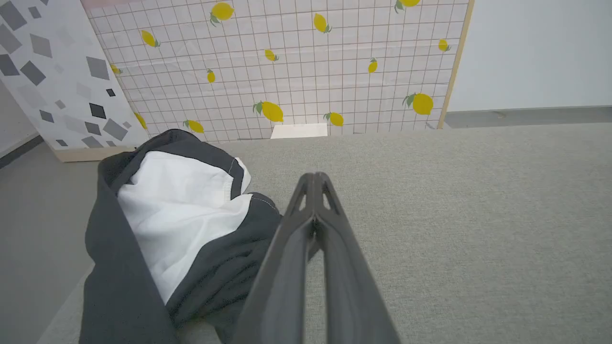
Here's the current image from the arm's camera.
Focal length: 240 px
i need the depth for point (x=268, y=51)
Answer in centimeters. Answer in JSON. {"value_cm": 83.2}
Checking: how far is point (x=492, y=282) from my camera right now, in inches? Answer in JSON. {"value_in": 8.3}
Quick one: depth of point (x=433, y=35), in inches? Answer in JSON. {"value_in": 30.7}
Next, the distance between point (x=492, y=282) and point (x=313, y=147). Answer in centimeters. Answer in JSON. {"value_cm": 30.8}
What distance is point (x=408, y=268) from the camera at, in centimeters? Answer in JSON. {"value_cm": 22.9}
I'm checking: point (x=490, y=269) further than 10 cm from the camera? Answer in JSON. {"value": true}
